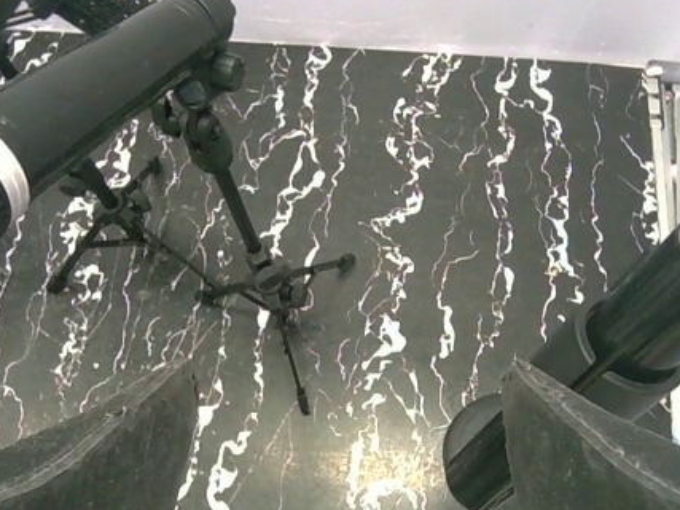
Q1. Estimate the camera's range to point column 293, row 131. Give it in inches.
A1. 28 in.

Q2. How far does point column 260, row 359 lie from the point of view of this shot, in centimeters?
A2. 60 cm.

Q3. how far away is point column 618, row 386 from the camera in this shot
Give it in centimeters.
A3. 22 cm.

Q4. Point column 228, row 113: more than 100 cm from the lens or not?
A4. No.

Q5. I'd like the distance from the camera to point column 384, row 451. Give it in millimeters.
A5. 550 mm.

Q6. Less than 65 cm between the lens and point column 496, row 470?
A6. Yes.

